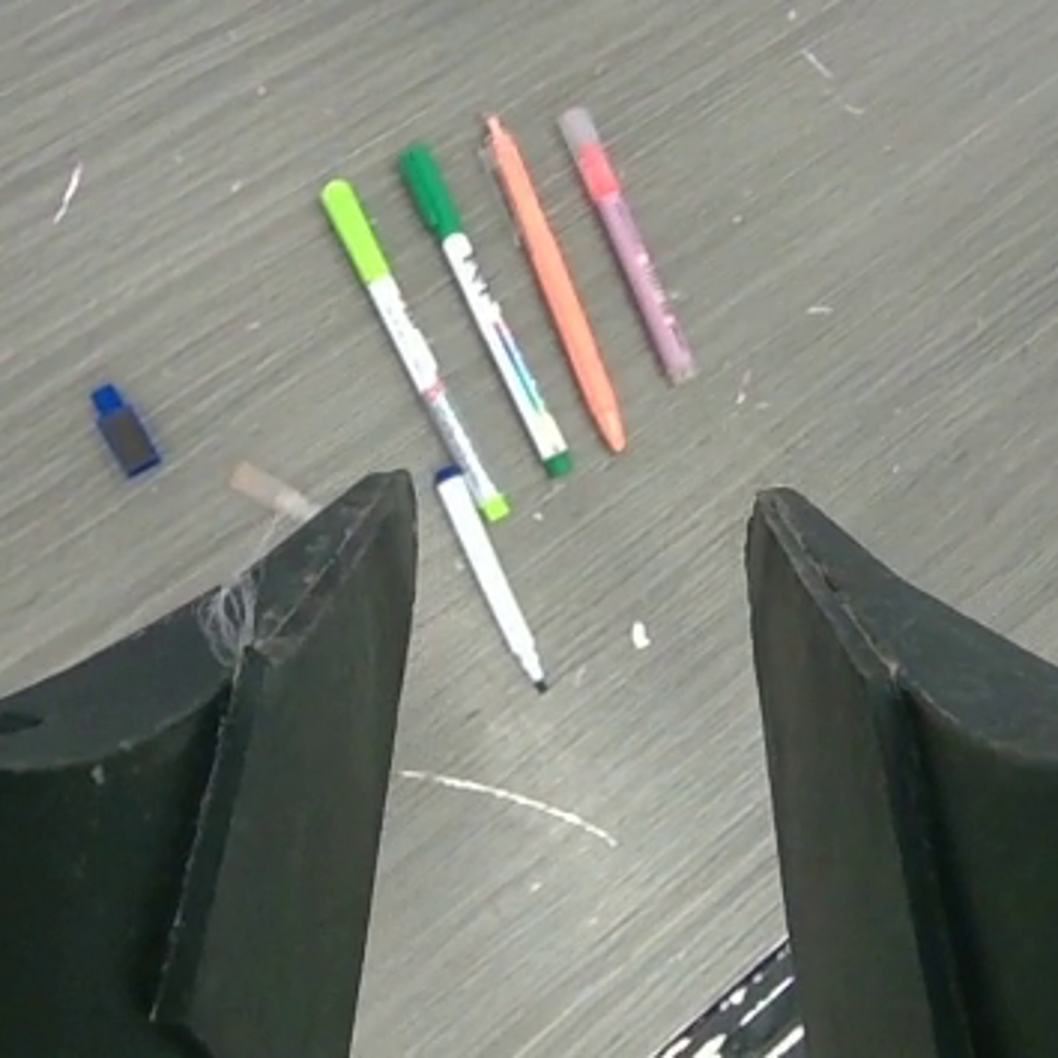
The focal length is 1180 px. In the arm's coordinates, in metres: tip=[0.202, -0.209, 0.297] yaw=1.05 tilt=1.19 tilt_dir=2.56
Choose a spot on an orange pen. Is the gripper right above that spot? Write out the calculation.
Orange pen: pixel (542, 249)
Spot straight below the gripper: (443, 642)
Error right in the image: about 0.030 m
Error up in the image: about 0.149 m
Image right, in the arm's axes = (cos(yaw), sin(yaw)) = (cos(1.05), sin(1.05)) = (0.498, 0.867)
Image up, in the arm's axes = (-sin(yaw), cos(yaw)) = (-0.867, 0.498)
Move = error right * image right + error up * image up = 0.030 * (0.498, 0.867) + 0.149 * (-0.867, 0.498) = (-0.114, 0.100) m
New position = tip + move = (0.202, -0.209) + (-0.114, 0.100) = (0.088, -0.109) m
Distance to move = sqrt((-0.114)^2 + 0.100^2) = 0.152 m
Lined up (within 0.02 m)? 0.152 >= 0.02, so no
